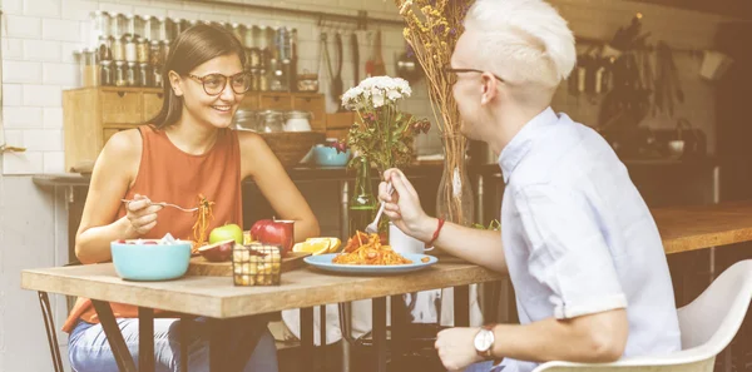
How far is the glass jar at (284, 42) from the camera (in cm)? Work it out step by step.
Endpoints: (283, 27), (284, 61)
Actual size ~ 22.9 cm
Size in the image = sqrt((284 - 283)**2 + (61 - 27)**2) = 34 px
Focal length ~ 980 px
Depth = focal length * actual size / size in the image = 980 * 22.9 / 34 = 660.1 cm
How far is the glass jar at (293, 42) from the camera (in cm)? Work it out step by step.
Endpoints: (293, 28), (294, 60)
Actual size ~ 21.7 cm
Size in the image = sqrt((294 - 293)**2 + (60 - 28)**2) = 32 px
Depth = focal length * actual size / size in the image = 980 * 21.7 / 32 = 664.6 cm
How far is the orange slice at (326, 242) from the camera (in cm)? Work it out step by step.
Endpoints: (305, 242), (341, 240)
Actual size ~ 10.0 cm
Size in the image = sqrt((341 - 305)**2 + (242 - 240)**2) = 36 px
Depth = focal length * actual size / size in the image = 980 * 10.0 / 36 = 272.2 cm
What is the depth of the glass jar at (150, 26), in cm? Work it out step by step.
Endpoints: (151, 15), (151, 40)
Actual size ~ 14.8 cm
Size in the image = 40 - 15 = 25 px
Depth = focal length * actual size / size in the image = 980 * 14.8 / 25 = 580.2 cm
